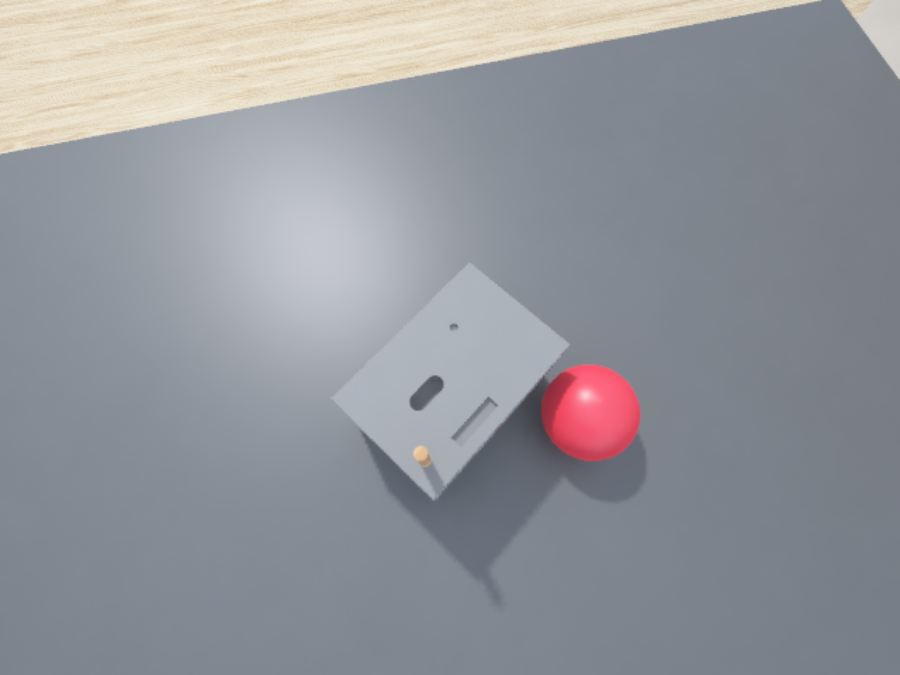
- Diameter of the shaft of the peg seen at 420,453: 0.6 cm
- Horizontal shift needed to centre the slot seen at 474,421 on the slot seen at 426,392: 2.8 cm
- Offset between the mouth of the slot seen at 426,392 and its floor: 1.0 cm
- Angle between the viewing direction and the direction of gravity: 19 deg
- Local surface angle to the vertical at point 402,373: 90 deg
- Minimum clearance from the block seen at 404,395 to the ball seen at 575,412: 0.5 cm
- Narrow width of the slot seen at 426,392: 0.9 cm
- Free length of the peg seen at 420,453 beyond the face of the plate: 4.2 cm
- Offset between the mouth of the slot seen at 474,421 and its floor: 0.3 cm
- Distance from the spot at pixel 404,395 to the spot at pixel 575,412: 9.4 cm
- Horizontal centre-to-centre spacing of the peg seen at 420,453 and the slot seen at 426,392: 3.4 cm
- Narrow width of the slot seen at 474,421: 0.7 cm
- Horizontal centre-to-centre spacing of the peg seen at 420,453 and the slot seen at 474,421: 3.1 cm
